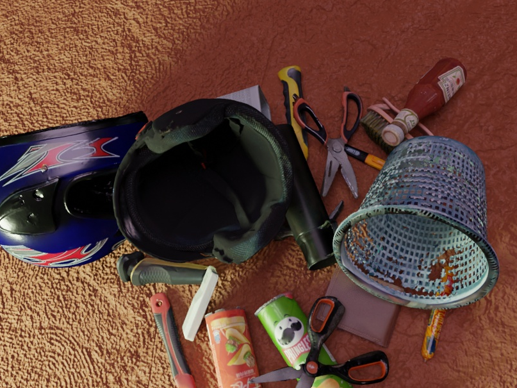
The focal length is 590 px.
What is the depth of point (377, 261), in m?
0.962
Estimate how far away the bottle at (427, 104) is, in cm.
96.0
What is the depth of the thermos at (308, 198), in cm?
95.9
